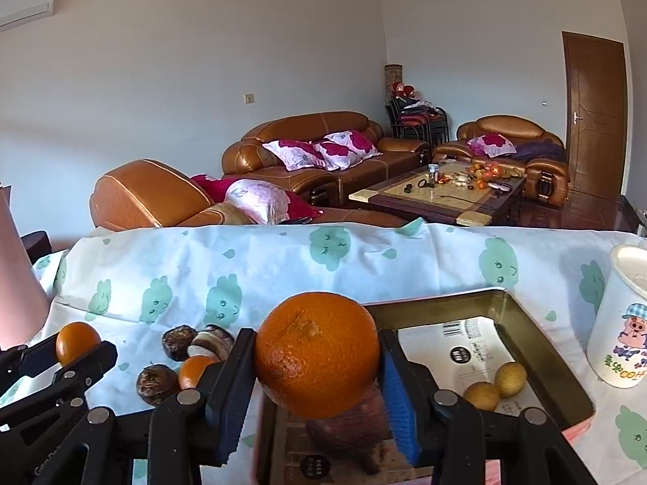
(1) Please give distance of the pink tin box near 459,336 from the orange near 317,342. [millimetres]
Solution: Around 204 millimetres
